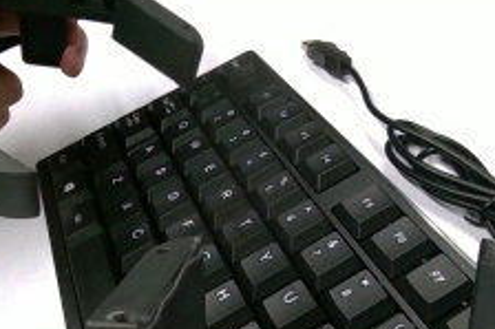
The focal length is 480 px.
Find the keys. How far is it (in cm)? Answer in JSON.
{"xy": [268, 261], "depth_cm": 16.3}
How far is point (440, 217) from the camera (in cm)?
18.4
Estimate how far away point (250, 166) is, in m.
0.196
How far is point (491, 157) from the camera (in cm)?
19.8
